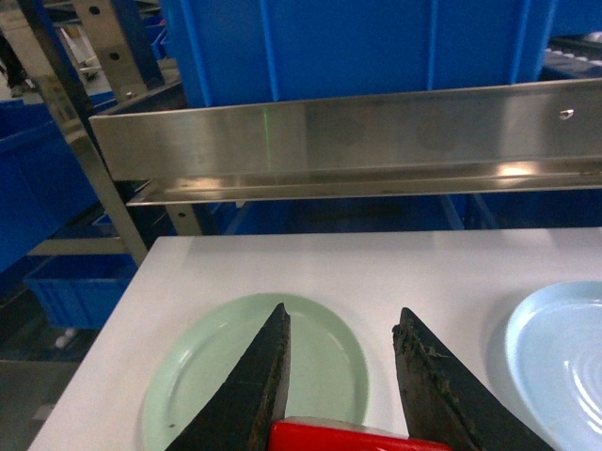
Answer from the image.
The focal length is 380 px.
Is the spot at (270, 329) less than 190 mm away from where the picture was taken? Yes
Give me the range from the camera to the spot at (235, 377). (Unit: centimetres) Approx. 7.2 cm
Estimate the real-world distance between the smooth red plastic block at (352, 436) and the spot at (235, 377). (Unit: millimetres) Approx. 24 mm
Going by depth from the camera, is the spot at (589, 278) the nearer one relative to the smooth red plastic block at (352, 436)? No
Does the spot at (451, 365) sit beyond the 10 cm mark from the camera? No
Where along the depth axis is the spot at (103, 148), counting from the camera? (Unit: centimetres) Approx. 37.8 cm
